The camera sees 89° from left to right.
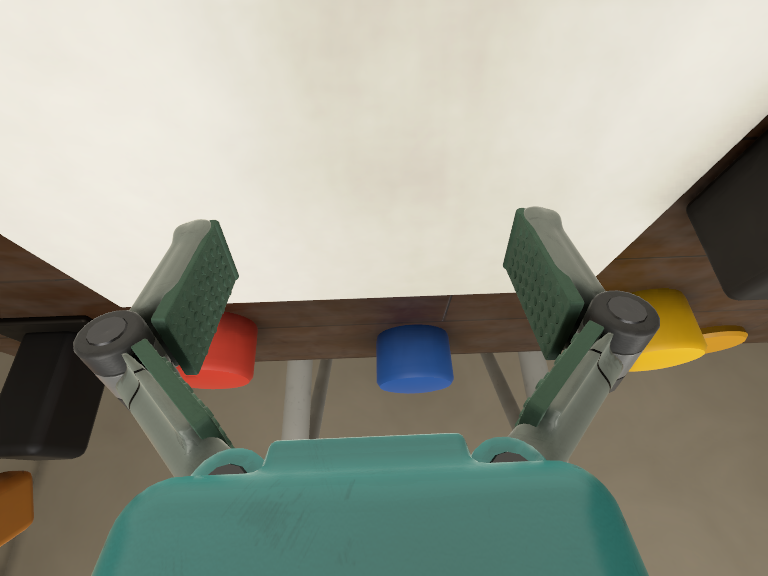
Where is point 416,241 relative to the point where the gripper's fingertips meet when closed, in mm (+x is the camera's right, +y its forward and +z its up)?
(31, 171, 20)

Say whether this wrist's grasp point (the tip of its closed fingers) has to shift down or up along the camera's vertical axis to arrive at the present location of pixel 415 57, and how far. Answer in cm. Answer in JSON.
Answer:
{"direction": "up", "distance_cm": 8.4}

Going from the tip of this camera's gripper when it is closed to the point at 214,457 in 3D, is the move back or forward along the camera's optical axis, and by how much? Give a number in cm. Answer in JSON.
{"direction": "back", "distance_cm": 6.6}

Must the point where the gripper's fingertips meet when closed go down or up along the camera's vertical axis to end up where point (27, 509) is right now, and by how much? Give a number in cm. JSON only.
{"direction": "down", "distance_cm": 23.9}

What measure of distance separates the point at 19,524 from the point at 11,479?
0.045 metres

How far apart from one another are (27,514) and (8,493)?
36 mm

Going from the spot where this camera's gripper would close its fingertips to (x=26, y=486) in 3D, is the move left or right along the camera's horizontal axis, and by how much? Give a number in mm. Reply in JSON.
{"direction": "left", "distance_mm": 354}

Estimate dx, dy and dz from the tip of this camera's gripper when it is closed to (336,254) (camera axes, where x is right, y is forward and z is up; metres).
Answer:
(-0.034, 0.185, 0.011)

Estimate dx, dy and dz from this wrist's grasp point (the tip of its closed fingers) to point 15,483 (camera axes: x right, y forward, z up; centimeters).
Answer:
(-35.5, 24.5, -20.7)

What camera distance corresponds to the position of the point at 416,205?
0.866 ft

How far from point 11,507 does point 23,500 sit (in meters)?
0.012

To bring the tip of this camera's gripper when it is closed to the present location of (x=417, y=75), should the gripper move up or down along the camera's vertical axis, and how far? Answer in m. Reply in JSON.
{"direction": "up", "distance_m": 0.081}

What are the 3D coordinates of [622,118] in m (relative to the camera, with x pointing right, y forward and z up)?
(0.124, 0.203, 0.088)

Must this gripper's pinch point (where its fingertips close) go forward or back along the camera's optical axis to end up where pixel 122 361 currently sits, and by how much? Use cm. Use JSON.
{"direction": "back", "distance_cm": 4.6}

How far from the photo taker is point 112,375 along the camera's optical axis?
0.300 ft

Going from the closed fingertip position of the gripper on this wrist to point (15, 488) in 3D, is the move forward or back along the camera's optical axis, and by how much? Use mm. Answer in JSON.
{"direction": "forward", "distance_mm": 244}

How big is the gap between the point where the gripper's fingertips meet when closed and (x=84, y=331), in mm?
83

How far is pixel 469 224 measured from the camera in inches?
11.30

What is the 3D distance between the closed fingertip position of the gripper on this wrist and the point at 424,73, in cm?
9.4

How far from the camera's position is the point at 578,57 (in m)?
0.172
